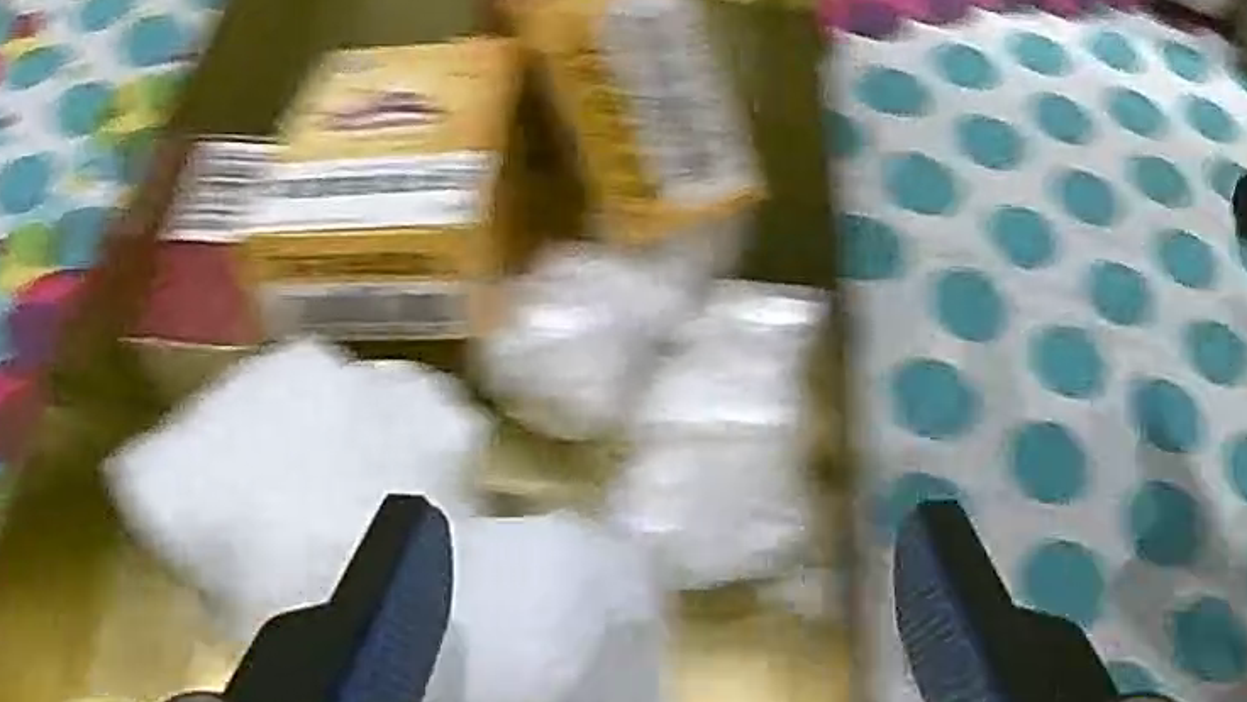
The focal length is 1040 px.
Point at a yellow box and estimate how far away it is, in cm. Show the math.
Pixel: (615, 36)
Edge pixels: (565, 129), (721, 62)
Size in the image = √((721 - 565)² + (129 - 62)²) = 170 px
Real size ≈ 3.5 cm
Distance from the camera = focal length · real size / size in the image = 1040 · 3.5 / 170 = 21.4 cm
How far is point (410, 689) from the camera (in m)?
0.097
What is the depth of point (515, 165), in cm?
23.7
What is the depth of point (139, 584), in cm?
19.6
